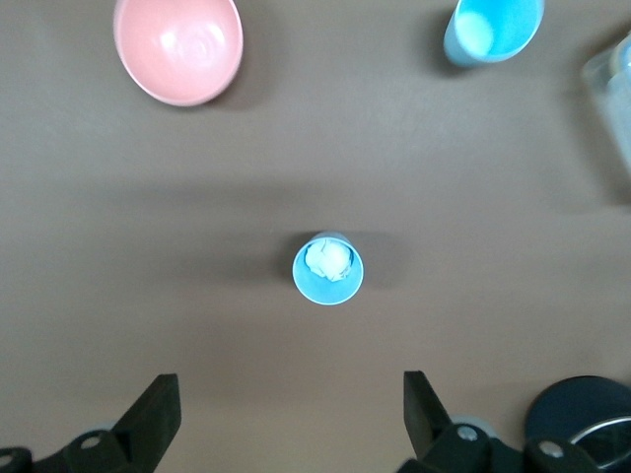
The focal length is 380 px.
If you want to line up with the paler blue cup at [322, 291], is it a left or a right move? right
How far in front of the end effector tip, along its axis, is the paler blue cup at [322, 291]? 279 millimeters
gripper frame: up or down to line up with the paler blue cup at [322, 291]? down
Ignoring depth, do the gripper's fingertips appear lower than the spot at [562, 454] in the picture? no
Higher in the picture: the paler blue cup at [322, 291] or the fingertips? the paler blue cup at [322, 291]
